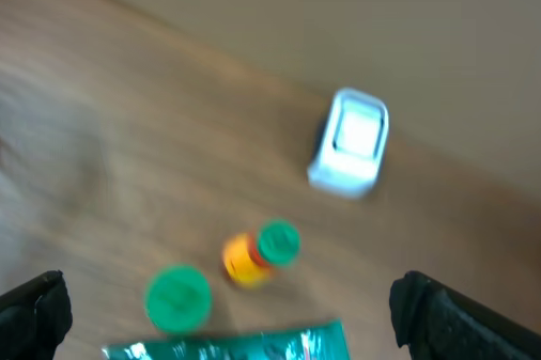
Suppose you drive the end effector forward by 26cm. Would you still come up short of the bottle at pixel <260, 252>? nope
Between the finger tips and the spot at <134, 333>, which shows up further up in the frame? The finger tips are further up in the frame.
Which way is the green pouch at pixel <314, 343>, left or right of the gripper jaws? It's right for the green pouch at pixel <314, 343>.
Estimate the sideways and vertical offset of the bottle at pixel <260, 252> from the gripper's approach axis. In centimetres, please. Move 2cm right and 14cm down.
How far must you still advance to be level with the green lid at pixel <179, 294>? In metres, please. Something like 0.19m.
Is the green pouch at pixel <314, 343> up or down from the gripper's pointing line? Shift down.
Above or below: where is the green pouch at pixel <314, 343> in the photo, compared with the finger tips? In the photo, the green pouch at pixel <314, 343> is below the finger tips.
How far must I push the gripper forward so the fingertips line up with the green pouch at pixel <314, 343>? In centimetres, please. Still 22cm.
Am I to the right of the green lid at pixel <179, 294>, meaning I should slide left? yep
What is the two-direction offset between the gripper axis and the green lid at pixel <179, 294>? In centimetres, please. You'd move 6cm left and 20cm down.
